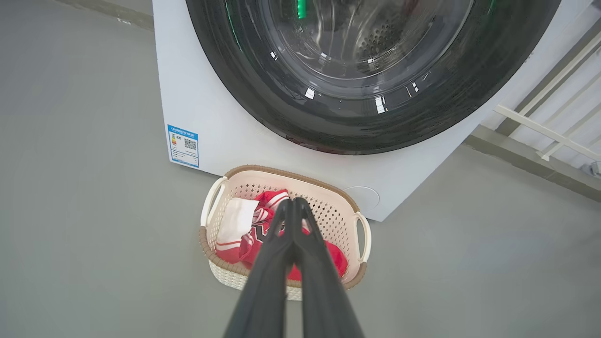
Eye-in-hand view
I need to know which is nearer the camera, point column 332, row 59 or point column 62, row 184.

Point column 332, row 59.

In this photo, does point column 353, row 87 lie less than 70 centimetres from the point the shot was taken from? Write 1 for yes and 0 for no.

1

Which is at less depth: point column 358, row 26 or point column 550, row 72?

Point column 358, row 26.

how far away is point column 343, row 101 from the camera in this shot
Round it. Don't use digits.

Thirty-nine centimetres.

